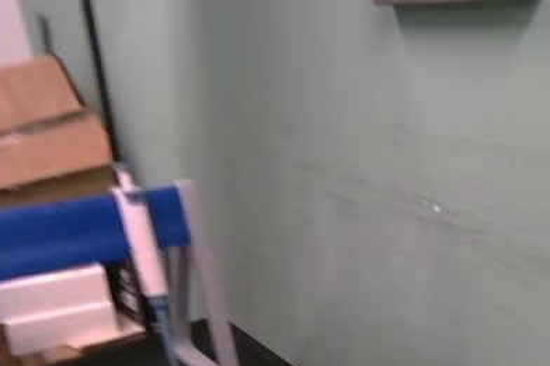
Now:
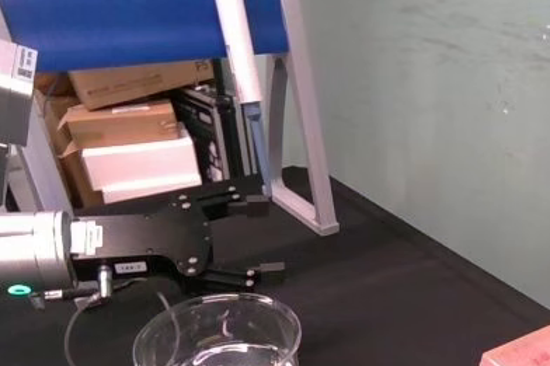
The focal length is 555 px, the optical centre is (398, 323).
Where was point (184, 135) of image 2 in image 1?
[94, 264]
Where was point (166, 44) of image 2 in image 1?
[72, 252]
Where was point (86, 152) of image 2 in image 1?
out of view
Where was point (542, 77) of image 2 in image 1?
[425, 234]
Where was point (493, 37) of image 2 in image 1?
[381, 197]
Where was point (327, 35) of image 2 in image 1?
[234, 180]
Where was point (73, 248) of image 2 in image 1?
out of view
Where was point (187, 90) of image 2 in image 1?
hidden
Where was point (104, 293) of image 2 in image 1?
out of view
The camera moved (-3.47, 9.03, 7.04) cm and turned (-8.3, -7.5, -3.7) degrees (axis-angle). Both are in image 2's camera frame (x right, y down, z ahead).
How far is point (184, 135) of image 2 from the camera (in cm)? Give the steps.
Same point in image 1: (94, 264)
Lens distortion: small
Corrected for the turn = (94, 264) rotated by (8.3, 7.5, 3.7) degrees = (182, 170)
Shift in y = 170 - 135 = 35 px
Pixels from centre = 170 - 323 = -153 px
Depth = (focal length × move down - pixels from centre × move ahead) / shift = (555 × 9.03 - (-153) × 7.04) / 35 = (5011.65 - (-1077.12)) / 35 = 6088.77 / 35 = 174.0 cm
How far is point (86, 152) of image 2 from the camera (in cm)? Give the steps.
Same point in image 1: out of view, so can't triangulate
Estimated depth ≈ 159.6 cm
